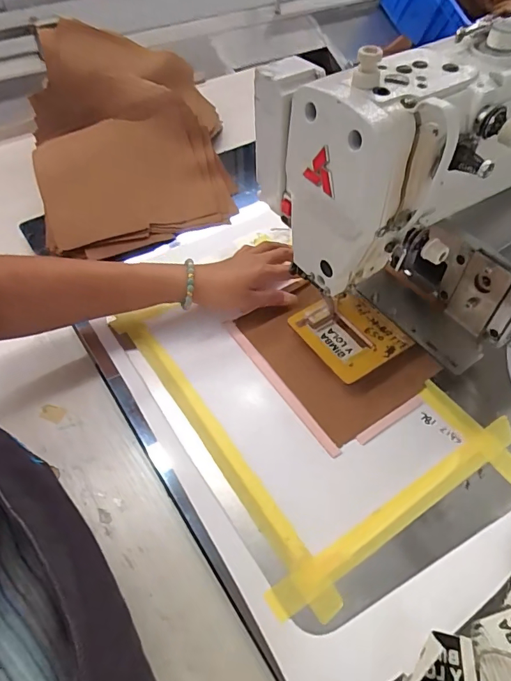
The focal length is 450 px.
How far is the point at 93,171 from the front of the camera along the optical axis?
637 mm

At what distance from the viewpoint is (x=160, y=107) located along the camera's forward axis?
26.76 inches

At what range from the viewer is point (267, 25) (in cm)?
138.0

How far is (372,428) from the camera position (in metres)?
0.436

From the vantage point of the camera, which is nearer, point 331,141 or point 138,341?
point 331,141

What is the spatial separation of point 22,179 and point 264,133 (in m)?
0.829

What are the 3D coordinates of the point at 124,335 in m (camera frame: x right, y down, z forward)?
(-0.152, -0.006, 0.517)

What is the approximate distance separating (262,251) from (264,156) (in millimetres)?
151

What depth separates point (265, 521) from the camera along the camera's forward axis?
0.385 m

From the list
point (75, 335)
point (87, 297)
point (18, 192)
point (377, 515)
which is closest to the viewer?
point (377, 515)

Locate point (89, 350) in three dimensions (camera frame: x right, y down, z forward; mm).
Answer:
(-191, 11, 516)

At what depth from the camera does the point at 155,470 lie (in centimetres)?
43.1

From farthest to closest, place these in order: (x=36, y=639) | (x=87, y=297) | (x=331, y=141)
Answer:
(x=87, y=297) → (x=331, y=141) → (x=36, y=639)

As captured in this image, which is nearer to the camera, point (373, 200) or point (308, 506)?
point (373, 200)

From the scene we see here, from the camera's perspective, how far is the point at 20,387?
0.492 m

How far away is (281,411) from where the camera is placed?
1.474ft

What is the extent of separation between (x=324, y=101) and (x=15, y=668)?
0.394 metres

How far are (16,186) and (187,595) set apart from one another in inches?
38.19

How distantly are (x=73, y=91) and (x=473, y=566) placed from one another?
0.820 meters

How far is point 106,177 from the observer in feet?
2.069

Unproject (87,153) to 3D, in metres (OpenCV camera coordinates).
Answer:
(-0.244, -0.272, 0.651)

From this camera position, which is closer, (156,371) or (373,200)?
(373,200)

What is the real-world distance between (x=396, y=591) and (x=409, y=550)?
0.114 feet
